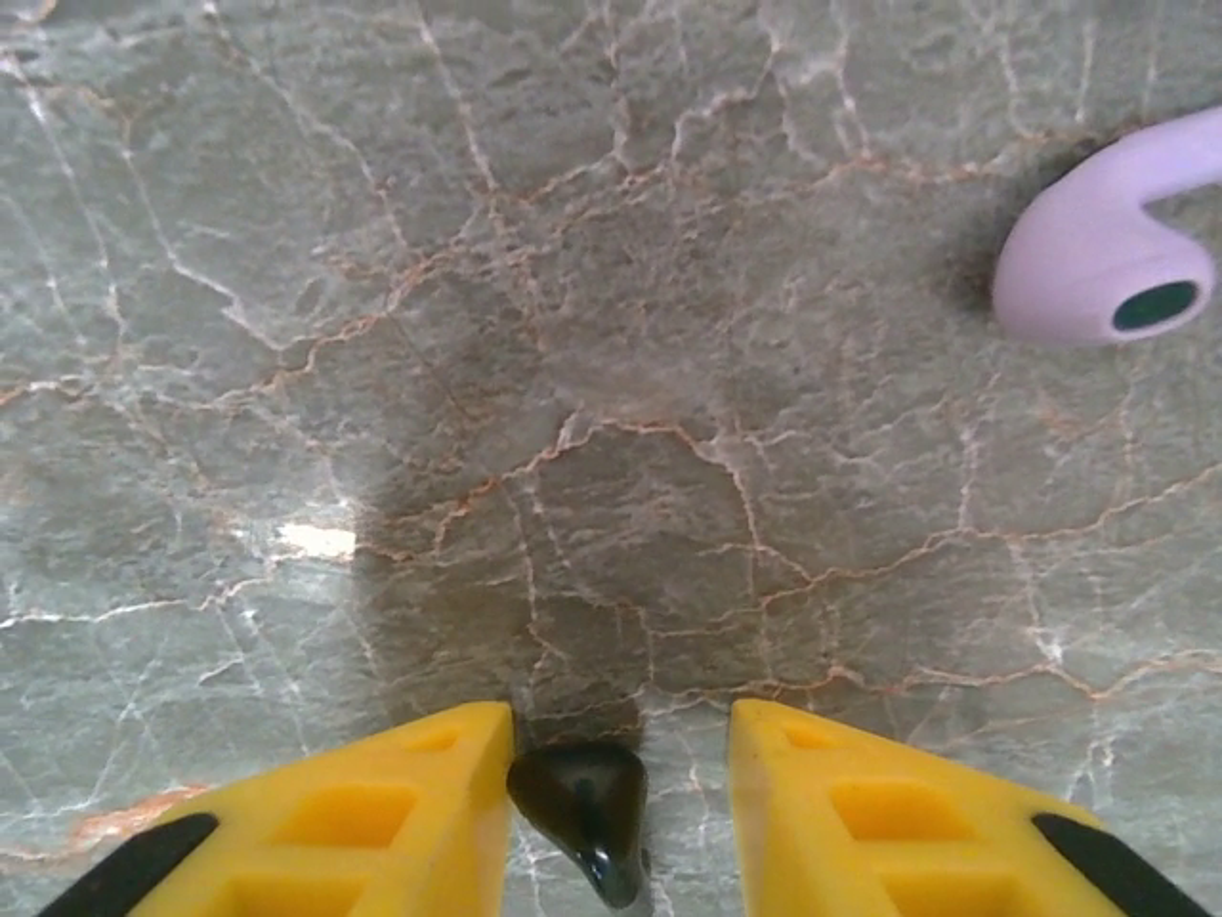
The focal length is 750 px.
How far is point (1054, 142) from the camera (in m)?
0.068
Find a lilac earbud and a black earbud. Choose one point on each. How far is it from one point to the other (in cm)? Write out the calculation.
Lilac earbud: at (1116, 256), depth ≈ 5.9 cm
Black earbud: at (583, 793), depth ≈ 8.5 cm
Offset across the image ≈ 7.0 cm
Depth offset = 8.5 - 5.9 = 2.6 cm
Total distance = sqrt(offset across the image^2 + depth offset^2) = sqrt(7.0^2 + 2.6^2) = 7.5 cm
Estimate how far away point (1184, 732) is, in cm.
9.4
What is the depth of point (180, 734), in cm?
9.3
